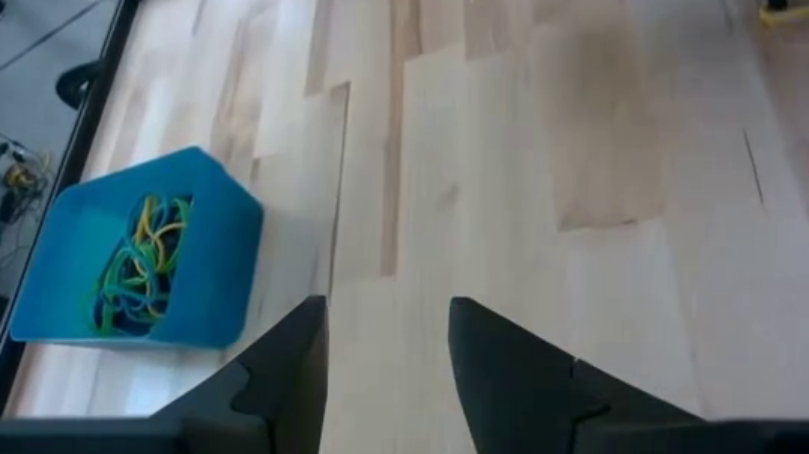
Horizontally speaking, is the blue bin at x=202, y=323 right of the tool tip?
No.

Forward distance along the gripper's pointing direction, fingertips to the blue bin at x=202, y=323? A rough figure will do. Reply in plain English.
The blue bin at x=202, y=323 lies ahead of the gripper tips, along the gripper axis, by 16 centimetres.

